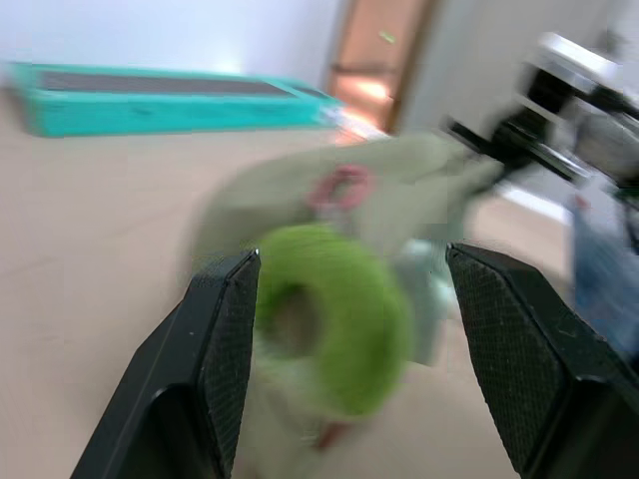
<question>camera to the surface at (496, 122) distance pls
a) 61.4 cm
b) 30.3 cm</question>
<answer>b) 30.3 cm</answer>
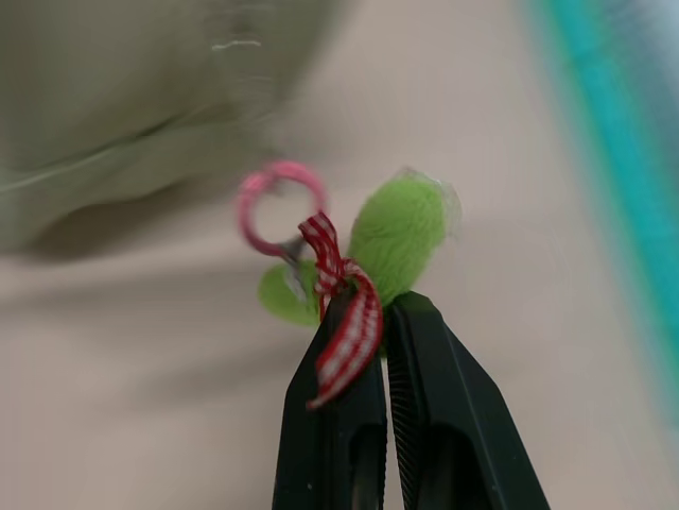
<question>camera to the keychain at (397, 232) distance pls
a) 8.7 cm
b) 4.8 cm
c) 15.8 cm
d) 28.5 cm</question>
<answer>a) 8.7 cm</answer>
